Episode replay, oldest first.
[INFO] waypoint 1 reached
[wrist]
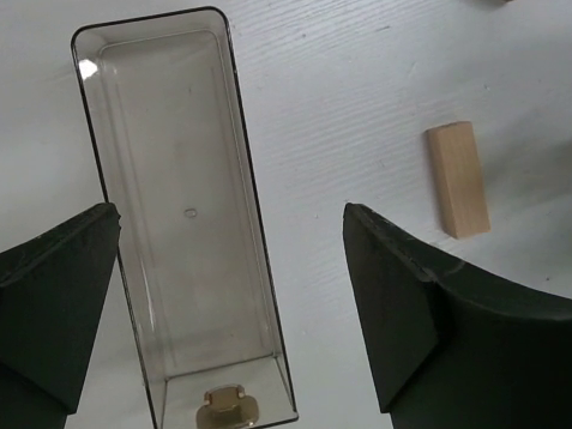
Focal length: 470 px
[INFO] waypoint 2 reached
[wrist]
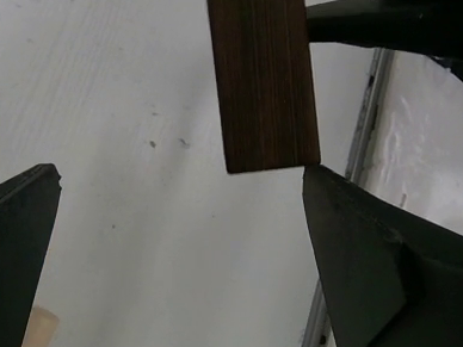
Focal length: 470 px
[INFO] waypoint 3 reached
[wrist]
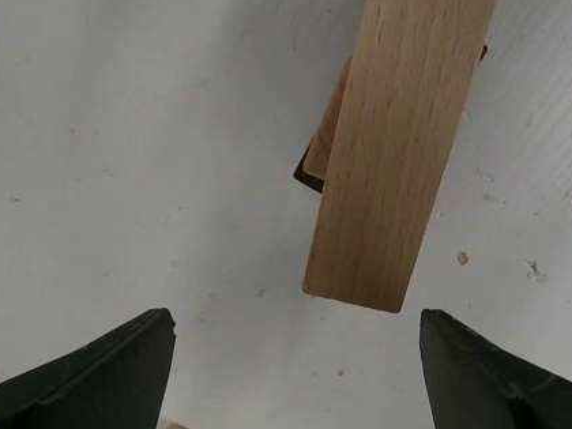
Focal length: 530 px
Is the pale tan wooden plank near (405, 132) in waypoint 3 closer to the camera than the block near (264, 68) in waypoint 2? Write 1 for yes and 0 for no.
1
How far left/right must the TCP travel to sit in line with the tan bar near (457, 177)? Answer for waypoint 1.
14.5 cm to the right
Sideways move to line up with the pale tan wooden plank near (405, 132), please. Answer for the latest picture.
2.5 cm to the right
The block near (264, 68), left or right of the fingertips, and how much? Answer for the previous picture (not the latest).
2.7 cm to the right
